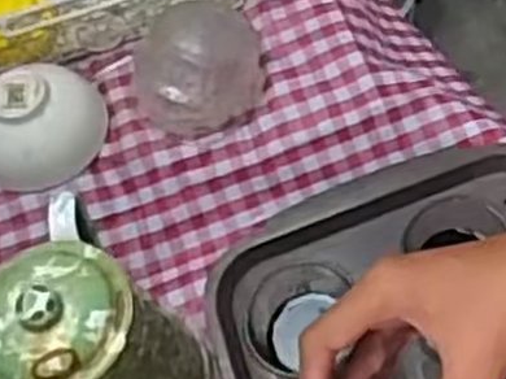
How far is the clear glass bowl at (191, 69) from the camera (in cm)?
81.2
